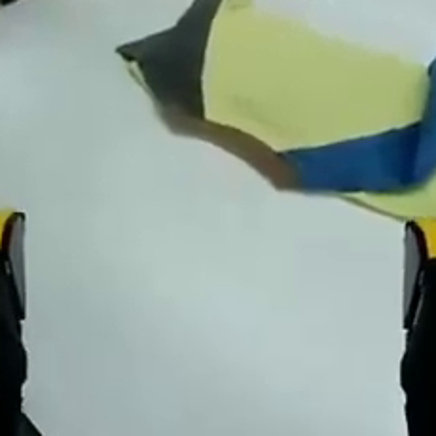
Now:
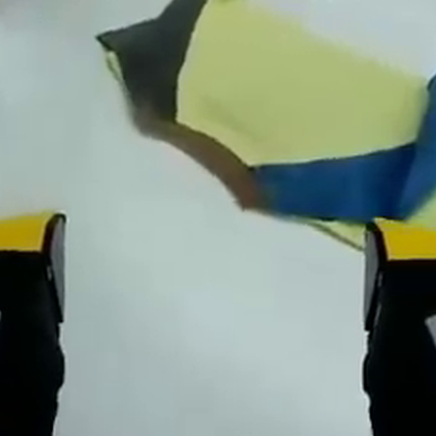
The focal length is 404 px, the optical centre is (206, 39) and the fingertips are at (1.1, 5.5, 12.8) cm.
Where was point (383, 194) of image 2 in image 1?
[399, 166]
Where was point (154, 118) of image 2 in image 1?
[183, 117]
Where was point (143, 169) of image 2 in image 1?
[176, 164]
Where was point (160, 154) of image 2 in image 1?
[192, 149]
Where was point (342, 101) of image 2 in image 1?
[352, 90]
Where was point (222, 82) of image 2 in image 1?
[243, 81]
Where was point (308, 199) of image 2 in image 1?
[333, 176]
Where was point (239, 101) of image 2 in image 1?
[261, 96]
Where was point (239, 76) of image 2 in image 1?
[258, 75]
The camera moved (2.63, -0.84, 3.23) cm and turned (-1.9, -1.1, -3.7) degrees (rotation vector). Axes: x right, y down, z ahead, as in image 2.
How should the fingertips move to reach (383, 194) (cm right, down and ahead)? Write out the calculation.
In image 1: (399, 166)
Lens distortion: significant, but it mostly cancels in the depth
With the camera's turn undone = (399, 166) rotated by (1.9, 1.1, 3.7) degrees = (398, 165)
Shift in y = 165 - 194 = -29 px
Pixels from centre = 165 - 39 = 126 px
Depth = (focal length × move down - pixels from centre × move ahead) / shift = (404 × (-0.84) - 126 × 3.23) / (-29) = (-339.36 - 406.98) / (-29) = -746.34 / (-29) = 25.7 cm
Right of the camera ≈ 12.8 cm
Down from the camera ≈ 11.2 cm
Offset = (right, down, depth) - fingertips = (12.8, 11.2, 25.7) - (1.1, 5.5, 12.8) = (11.7, 5.7, 12.9) cm
Between the fingers? no
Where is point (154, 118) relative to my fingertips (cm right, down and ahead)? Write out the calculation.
In image 1: (183, 117)
Lens distortion: small
With the camera's turn undone = (183, 117) rotated by (1.9, 1.1, 3.7) degrees = (186, 102)
Shift in x = 186 - 154 = 32 px
Pixels from centre = 186 - 206 = -20 px
Depth = (focal length × move right - pixels from centre × move ahead) / shift = (404 × 2.63 - (-20) × 3.23) / 32 = (1062.52 - (-64.6)) / 32 = 1127.12 / 32 = 35.2 cm
Right of the camera ≈ -4.6 cm
Down from the camera ≈ 7.0 cm
Offset = (right, down, depth) - fingertips = (-4.6, 7.0, 35.2) - (1.1, 5.5, 12.8) = (-5.7, 1.5, 22.4) cm
Between the fingers? no
